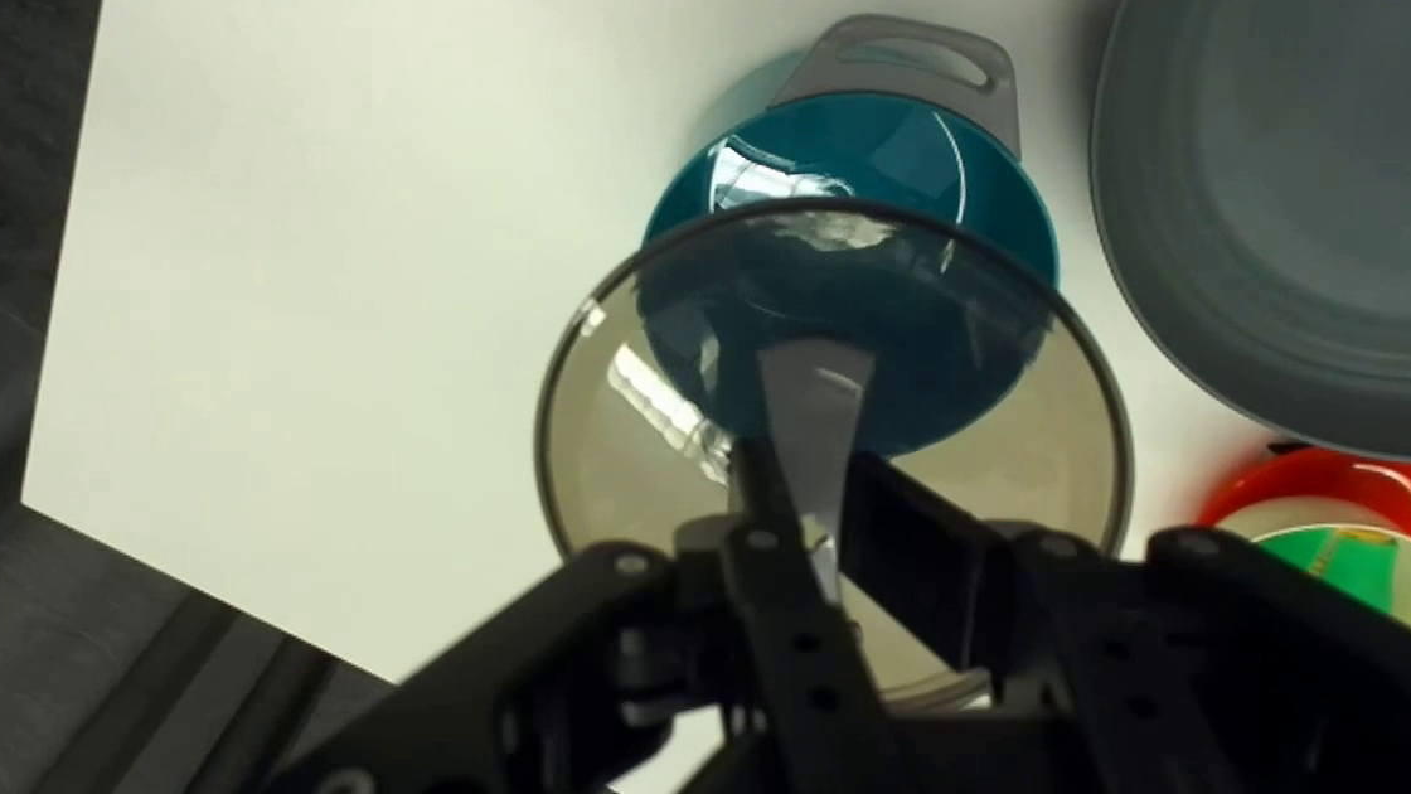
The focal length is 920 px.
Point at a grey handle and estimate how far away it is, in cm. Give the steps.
Pixel: (832, 73)
Edge pixels: (806, 55), (1016, 99)
Size in the image = √((1016 - 806)² + (99 - 55)²) = 215 px
Real size ≈ 5.1 cm
Distance = focal length × real size / size in the image = 920 × 5.1 / 215 = 21.8 cm
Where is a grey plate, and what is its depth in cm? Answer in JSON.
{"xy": [1269, 111], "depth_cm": 28.2}
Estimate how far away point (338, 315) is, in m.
0.389
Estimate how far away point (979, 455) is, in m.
0.186
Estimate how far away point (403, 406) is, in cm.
40.9
